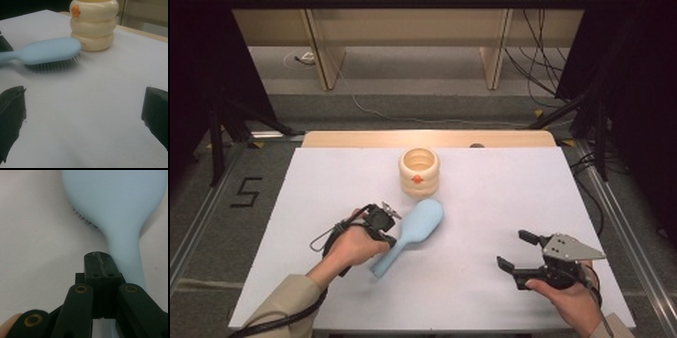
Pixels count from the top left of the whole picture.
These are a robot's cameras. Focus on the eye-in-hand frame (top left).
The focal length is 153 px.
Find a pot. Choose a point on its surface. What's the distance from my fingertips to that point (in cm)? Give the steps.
Where the fingertips would meet: pixel (81, 92), depth ≈ 11.2 cm
Pot: pixel (94, 24), depth ≈ 30.5 cm
Forward = object depth − fingertip depth = 30.5 − 11.2 = 19.3 cm
Right of the fingertips ≈ 4.0 cm
Down from the fingertips ≈ -12.5 cm
Straight-line distance = √(forward² + right² + down²) = √(19.3² + 4.0² + (-12.5)²) = 23.3 cm
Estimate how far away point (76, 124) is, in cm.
19.3
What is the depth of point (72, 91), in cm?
24.3
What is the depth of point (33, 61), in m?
0.27
